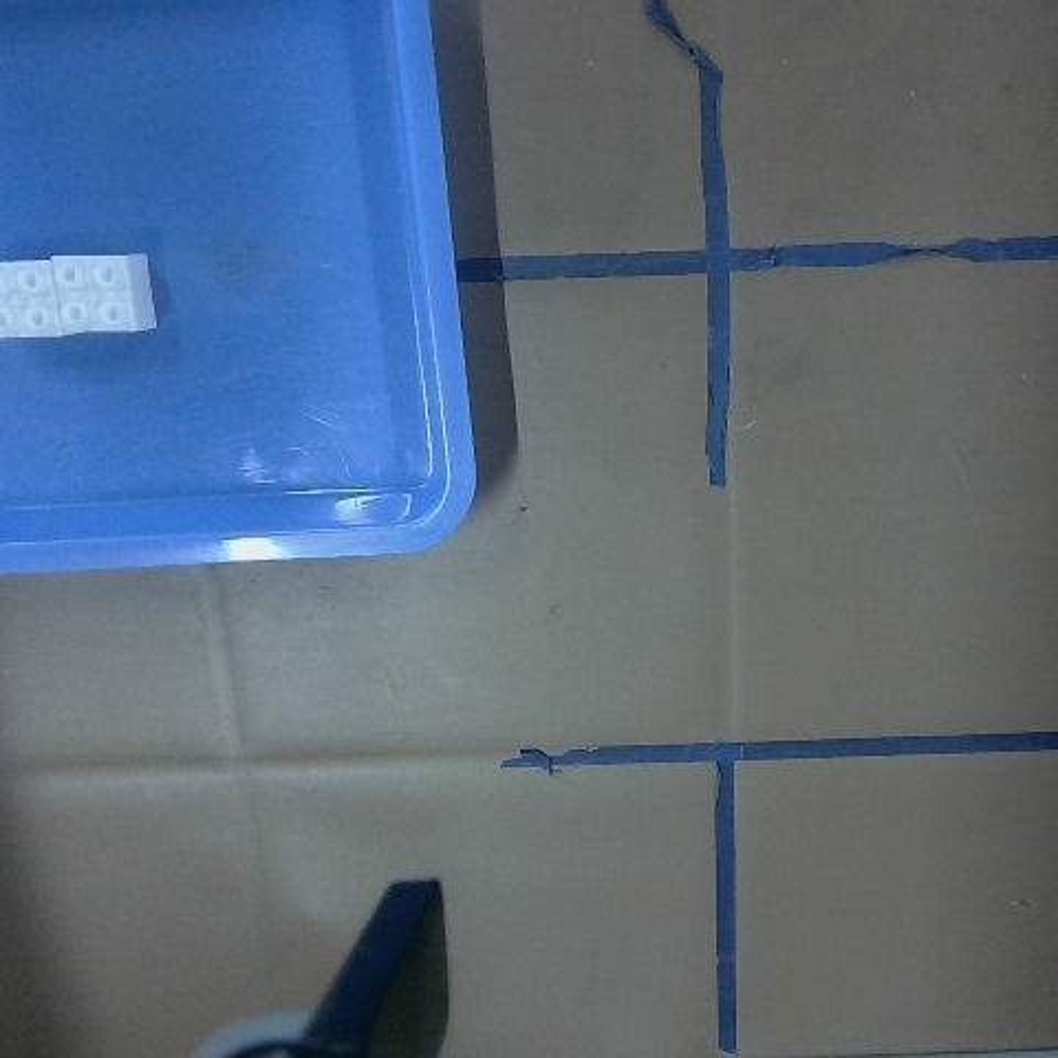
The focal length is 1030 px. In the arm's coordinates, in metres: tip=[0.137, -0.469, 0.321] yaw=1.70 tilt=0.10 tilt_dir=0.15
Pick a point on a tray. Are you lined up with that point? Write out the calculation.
Tray: pixel (298, 375)
Where the gripper would land: (699, 505)
Offset right in the image: about -0.180 m
Offset up in the image: about 0.066 m
Image right, in the arm's axes = (cos(yaw), sin(yaw)) = (cos(1.70), sin(1.70)) = (-0.129, 0.992)
Image up, in the arm's axes = (-sin(yaw), cos(yaw)) = (-0.992, -0.129)
Move = offset right * image right + offset up * image up = -0.180 * (-0.129, 0.992) + 0.066 * (-0.992, -0.129) = (-0.042, -0.187) m
Target = tip + move = (0.137, -0.469) + (-0.042, -0.187) = (0.095, -0.656) m
Distance to move = sqrt((-0.042)^2 + (-0.187)^2) = 0.192 m
Lined up (within 0.02 m)? 0.192 >= 0.02, so no
